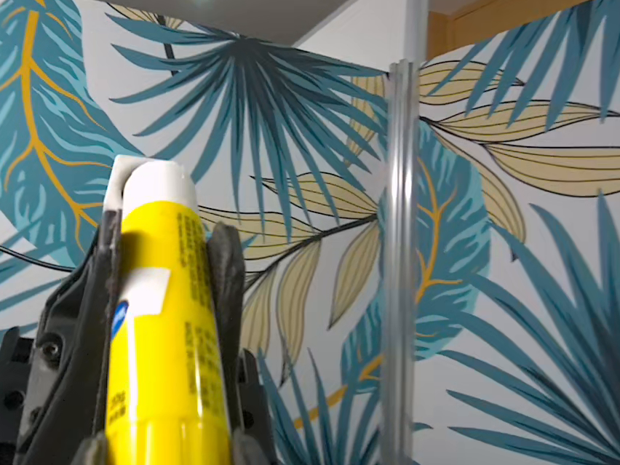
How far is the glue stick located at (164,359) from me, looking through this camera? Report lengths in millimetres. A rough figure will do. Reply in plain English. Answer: Close to 94 millimeters.
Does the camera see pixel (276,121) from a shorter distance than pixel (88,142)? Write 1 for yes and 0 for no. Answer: 0
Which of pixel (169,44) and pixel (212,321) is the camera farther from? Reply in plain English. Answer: Pixel (169,44), it's more distant.
